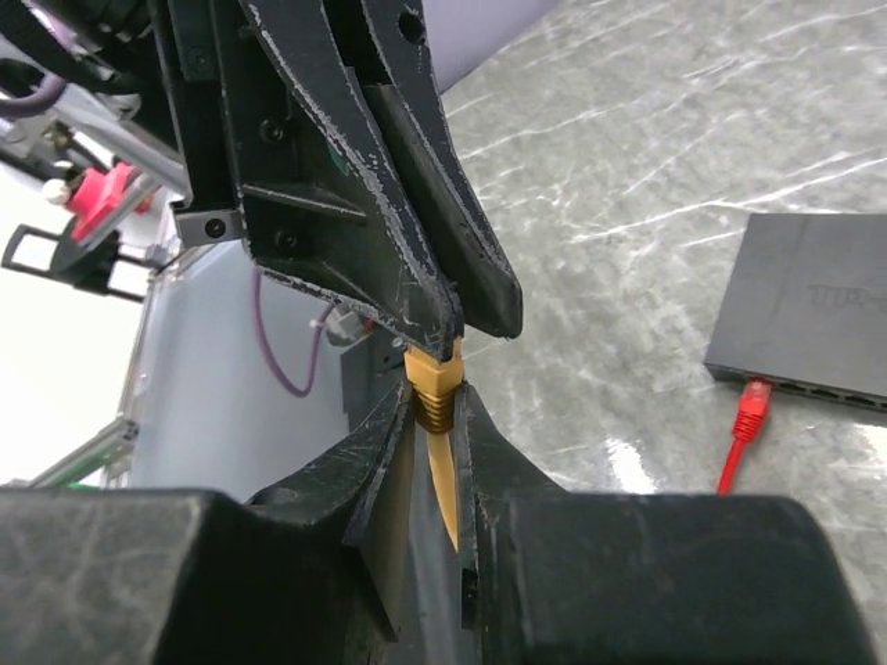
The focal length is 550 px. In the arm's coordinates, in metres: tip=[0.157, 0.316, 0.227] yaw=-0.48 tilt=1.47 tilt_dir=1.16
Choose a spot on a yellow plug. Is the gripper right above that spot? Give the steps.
Yellow plug: at (435, 380)
Spot straight below the gripper: (434, 397)
Offset right in the image: about 0.009 m
Offset up in the image: about -0.002 m
Image right, in the arm's axes = (cos(yaw), sin(yaw)) = (cos(-0.48), sin(-0.48)) = (0.887, -0.462)
Image up, in the arm's axes = (-sin(yaw), cos(yaw)) = (0.462, 0.887)
Move = offset right * image right + offset up * image up = 0.009 * (0.887, -0.462) + (-0.002) * (0.462, 0.887) = (0.007, -0.006) m
Goal = tip + move = (0.157, 0.316) + (0.007, -0.006) = (0.164, 0.310) m
Length of the move = sqrt(0.007^2 + (-0.006)^2) = 0.009 m
Lined up (within 0.02 m)? 0.009 < 0.02, so yes
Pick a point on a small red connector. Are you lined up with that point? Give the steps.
Small red connector: at (756, 395)
Spot straight below the gripper: (434, 397)
Offset right in the image: about 0.062 m
Offset up in the image: about 0.061 m
Image right, in the arm's axes = (cos(yaw), sin(yaw)) = (cos(-0.48), sin(-0.48)) = (0.887, -0.462)
Image up, in the arm's axes = (-sin(yaw), cos(yaw)) = (0.462, 0.887)
Move = offset right * image right + offset up * image up = 0.062 * (0.887, -0.462) + 0.061 * (0.462, 0.887) = (0.083, 0.025) m
Goal = tip + move = (0.157, 0.316) + (0.083, 0.025) = (0.240, 0.341) m
Length of the move = sqrt(0.083^2 + 0.025^2) = 0.087 m
Lined up (within 0.02 m)? 0.087 >= 0.02, so no
